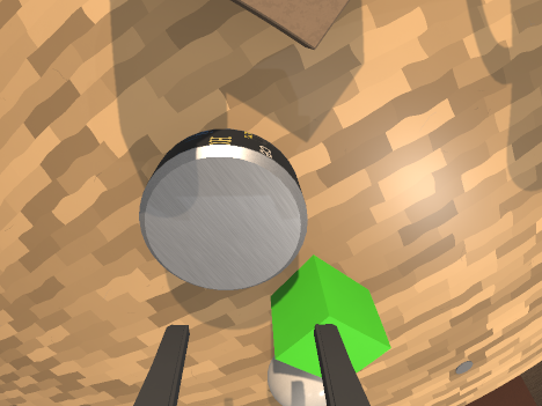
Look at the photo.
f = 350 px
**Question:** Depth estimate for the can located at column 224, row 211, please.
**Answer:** about 164 millimetres

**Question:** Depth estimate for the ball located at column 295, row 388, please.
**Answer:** about 215 millimetres

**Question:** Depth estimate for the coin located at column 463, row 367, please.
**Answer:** about 307 millimetres

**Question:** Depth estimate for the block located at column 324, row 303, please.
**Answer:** about 184 millimetres

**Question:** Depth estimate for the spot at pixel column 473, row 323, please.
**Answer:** about 274 millimetres

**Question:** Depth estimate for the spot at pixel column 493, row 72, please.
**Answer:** about 172 millimetres

